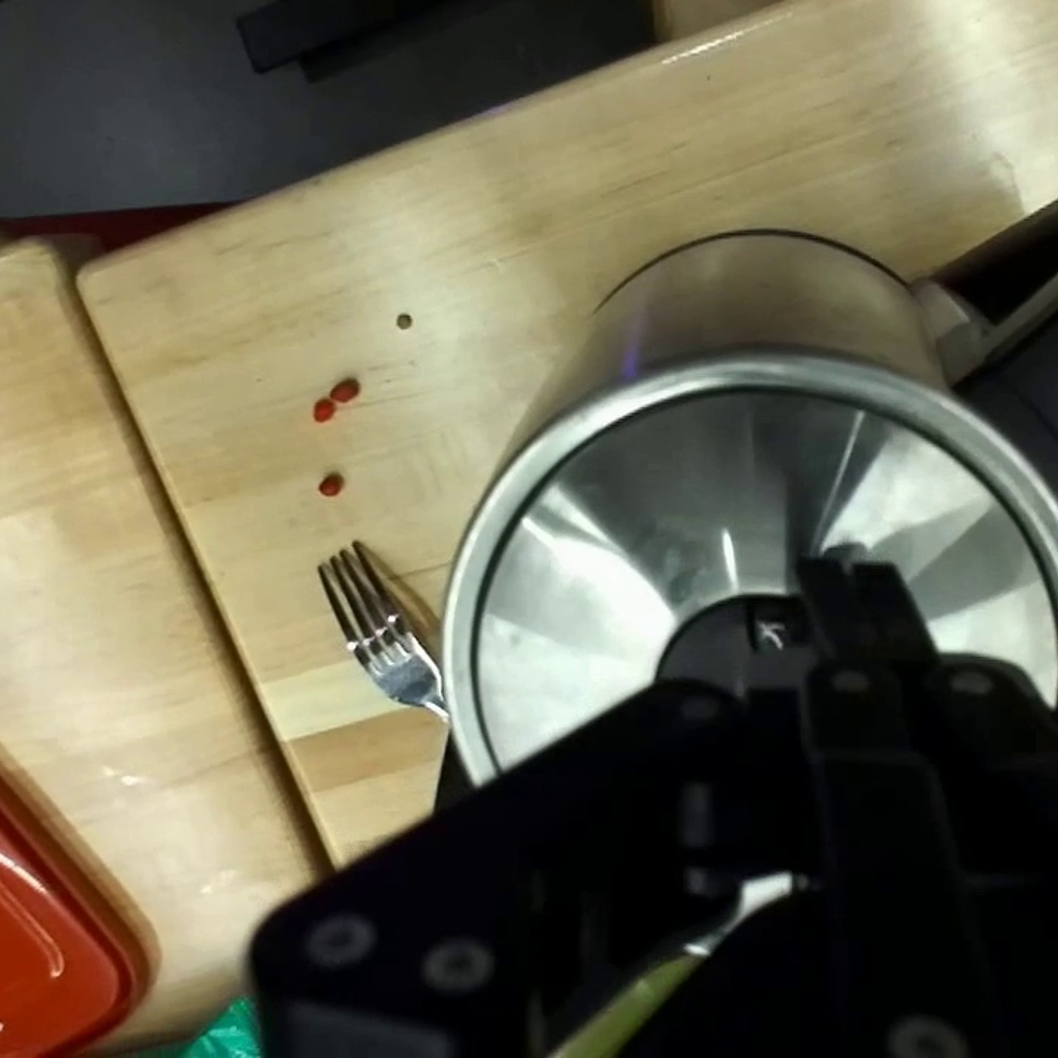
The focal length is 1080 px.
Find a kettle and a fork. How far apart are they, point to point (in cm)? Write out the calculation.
Kettle: at (949, 423), depth ~ 17.2 cm
Fork: at (382, 641), depth ~ 42.4 cm
Offset in the image plane ~ 16.7 cm
Depth offset = 42.4 - 17.2 = 25.2 cm
Distance = sqrt(offset in the image plane**2 + depth offset**2) = sqrt(16.7**2 + 25.2**2) = 30.2 cm
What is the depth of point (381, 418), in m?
0.41
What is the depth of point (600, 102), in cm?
37.2
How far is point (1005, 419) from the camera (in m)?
0.18
